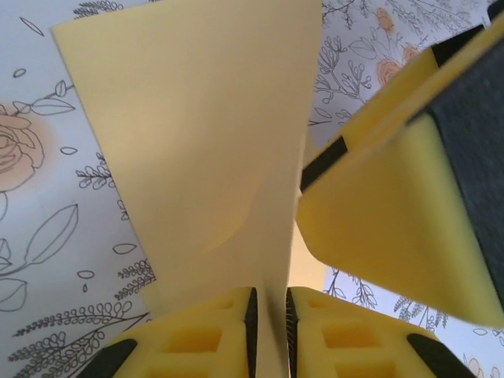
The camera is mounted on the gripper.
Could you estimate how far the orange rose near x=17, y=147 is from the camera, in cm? 10.1 cm
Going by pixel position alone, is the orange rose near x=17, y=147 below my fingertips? No
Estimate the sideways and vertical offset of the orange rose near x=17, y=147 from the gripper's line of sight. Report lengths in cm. Left by 7.9 cm / up by 3.7 cm
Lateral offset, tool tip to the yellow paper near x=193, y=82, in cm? Left by 3.3 cm
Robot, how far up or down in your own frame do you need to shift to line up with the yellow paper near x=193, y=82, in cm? Up by 4.8 cm
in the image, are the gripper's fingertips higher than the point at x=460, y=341 Yes
